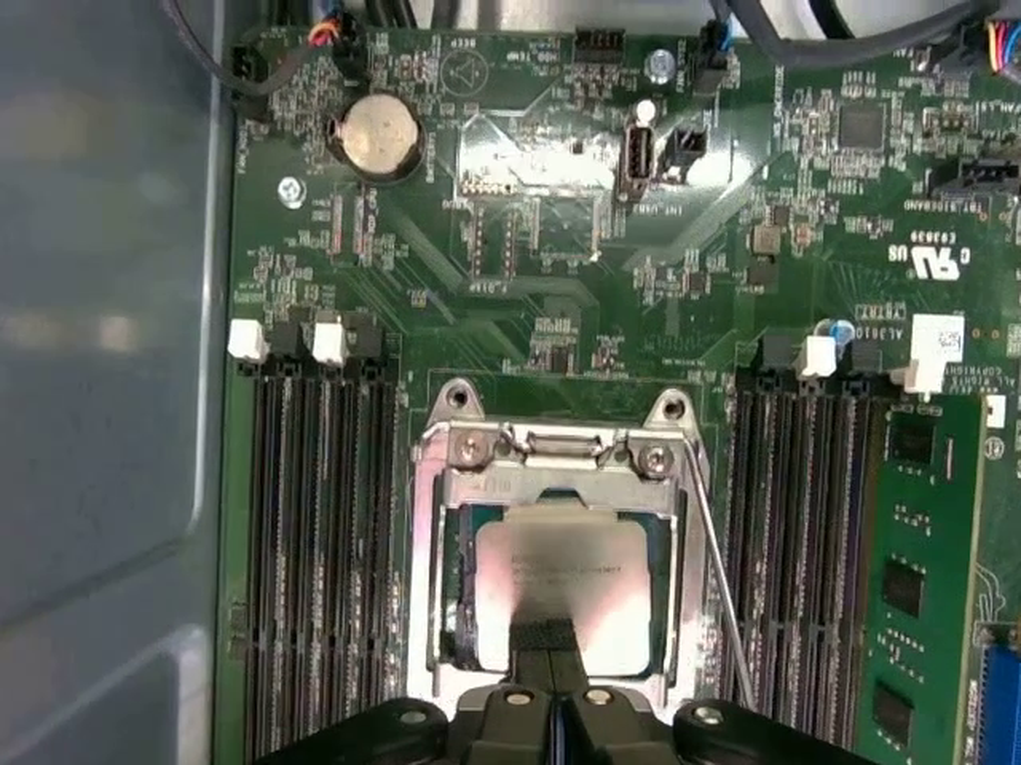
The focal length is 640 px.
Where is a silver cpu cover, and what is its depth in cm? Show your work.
Location: (562, 553)
Edge pixels: (413, 544), (705, 553)
Apparent span = sqrt((705 - 413)^2 + (553 - 544)^2) = 292 px
Actual span ≈ 7.5 cm
Depth = focal length * actual span / apparent span = 640 * 7.5 / 292 = 16.4 cm
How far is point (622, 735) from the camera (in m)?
0.10
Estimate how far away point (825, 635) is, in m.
0.16
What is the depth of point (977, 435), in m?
0.13
